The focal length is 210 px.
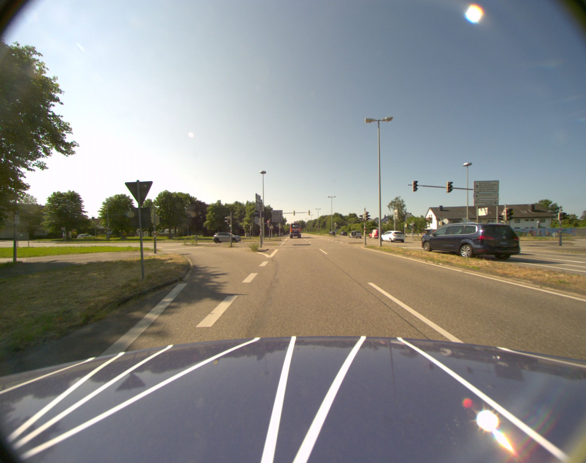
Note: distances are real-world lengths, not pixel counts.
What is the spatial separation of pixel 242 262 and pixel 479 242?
11378 mm

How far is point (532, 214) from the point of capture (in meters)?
68.6

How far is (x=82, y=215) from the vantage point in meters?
48.0

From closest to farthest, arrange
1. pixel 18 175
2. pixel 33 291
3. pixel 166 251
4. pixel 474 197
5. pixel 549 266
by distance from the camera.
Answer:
pixel 33 291
pixel 549 266
pixel 18 175
pixel 166 251
pixel 474 197

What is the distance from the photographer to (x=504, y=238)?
892cm

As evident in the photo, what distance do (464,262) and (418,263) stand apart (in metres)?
1.67

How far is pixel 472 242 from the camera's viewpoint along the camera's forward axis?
9.44 meters

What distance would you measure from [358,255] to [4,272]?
59.8 feet

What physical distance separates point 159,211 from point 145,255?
1577 inches

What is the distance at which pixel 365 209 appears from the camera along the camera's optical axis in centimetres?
1980

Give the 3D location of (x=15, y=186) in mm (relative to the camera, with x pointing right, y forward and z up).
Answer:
(-15943, 11776, 2692)

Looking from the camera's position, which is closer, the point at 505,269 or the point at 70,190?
the point at 505,269

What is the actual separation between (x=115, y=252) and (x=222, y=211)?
119 feet

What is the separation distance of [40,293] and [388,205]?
75.1m

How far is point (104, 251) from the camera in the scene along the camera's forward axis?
1779 centimetres

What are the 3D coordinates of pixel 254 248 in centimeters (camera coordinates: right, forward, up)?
(-313, 1627, -118)

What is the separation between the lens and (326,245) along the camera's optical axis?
22.2 meters

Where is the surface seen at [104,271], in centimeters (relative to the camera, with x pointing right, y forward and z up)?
(-829, 902, -164)

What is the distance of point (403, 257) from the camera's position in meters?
11.2

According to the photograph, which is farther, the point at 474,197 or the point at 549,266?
the point at 474,197

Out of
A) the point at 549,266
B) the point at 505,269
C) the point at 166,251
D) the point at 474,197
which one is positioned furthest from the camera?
the point at 474,197

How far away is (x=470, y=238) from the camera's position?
9.68 m

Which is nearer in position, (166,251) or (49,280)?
(49,280)
